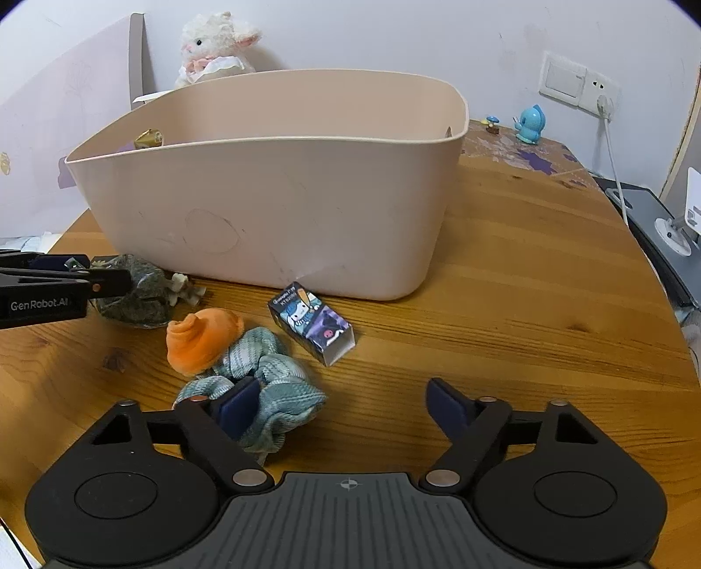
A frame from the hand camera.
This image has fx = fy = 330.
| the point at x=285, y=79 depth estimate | 269 mm |
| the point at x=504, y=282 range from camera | 236 mm |
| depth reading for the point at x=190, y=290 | 224 mm |
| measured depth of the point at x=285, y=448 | 159 mm |
